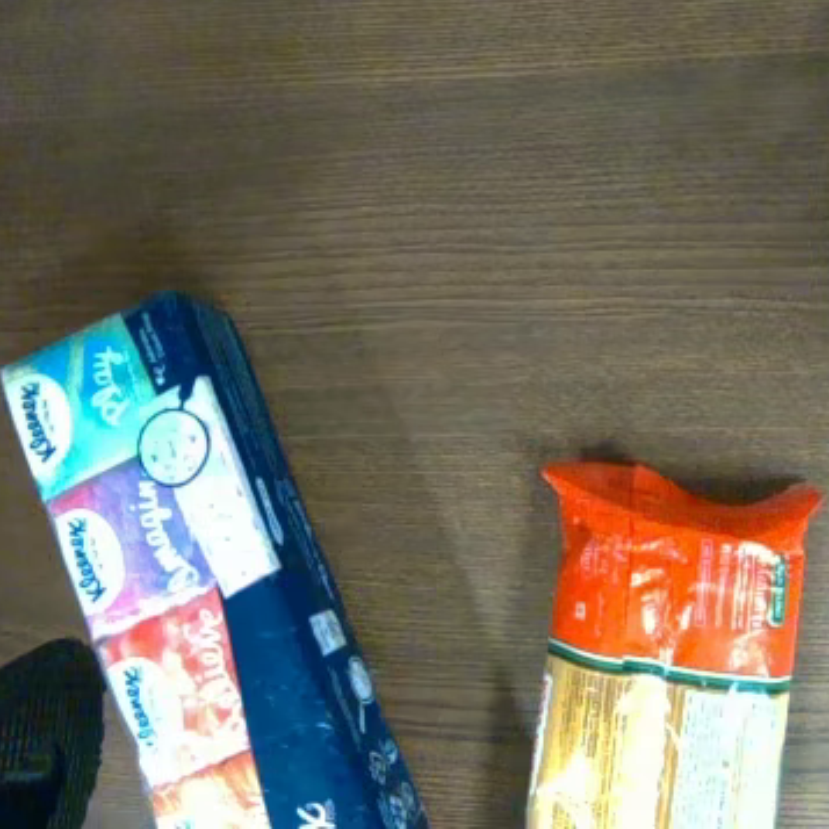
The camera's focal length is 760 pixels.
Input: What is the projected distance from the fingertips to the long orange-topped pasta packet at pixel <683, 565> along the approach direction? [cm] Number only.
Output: 13.2
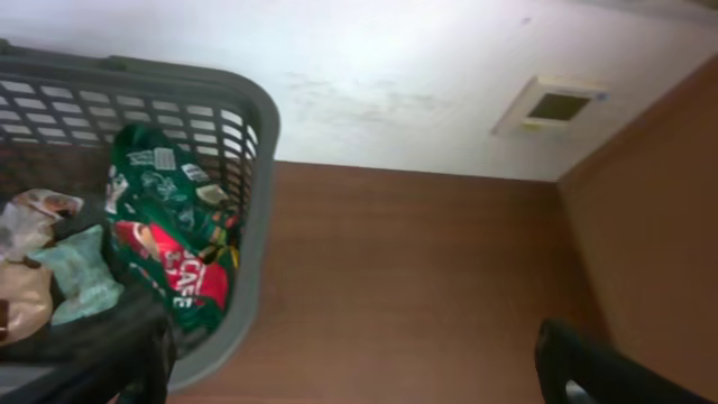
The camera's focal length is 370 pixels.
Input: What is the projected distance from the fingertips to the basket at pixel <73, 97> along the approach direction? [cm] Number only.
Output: 32.2
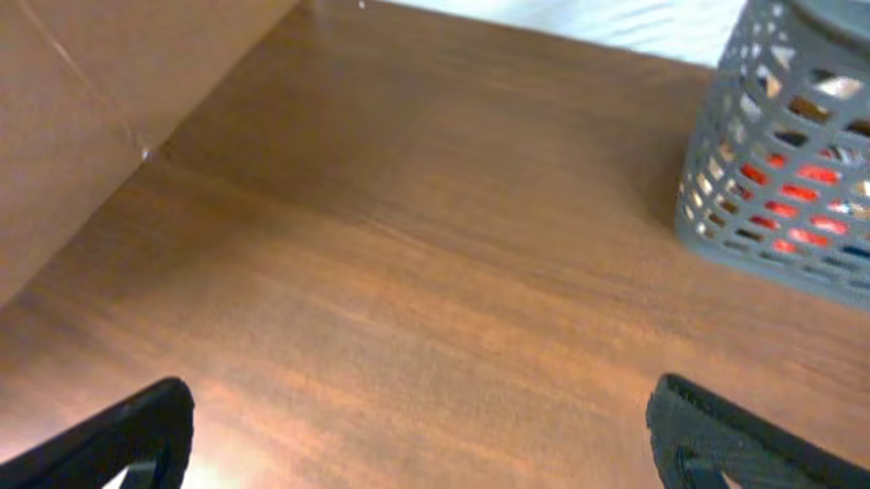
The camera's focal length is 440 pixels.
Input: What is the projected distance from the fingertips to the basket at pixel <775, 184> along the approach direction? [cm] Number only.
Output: 24.9
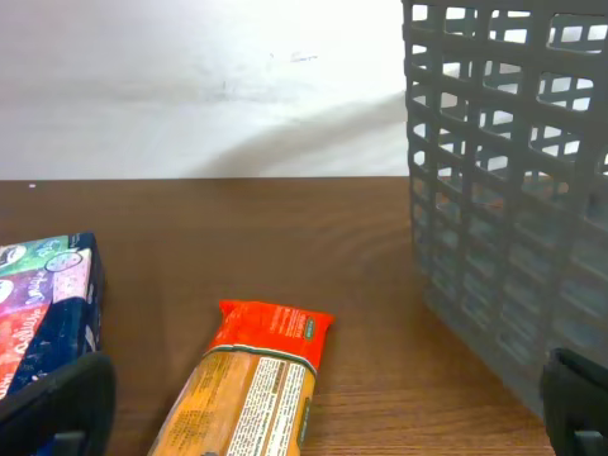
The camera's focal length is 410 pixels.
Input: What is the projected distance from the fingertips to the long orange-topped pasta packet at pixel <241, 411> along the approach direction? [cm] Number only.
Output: 10.0
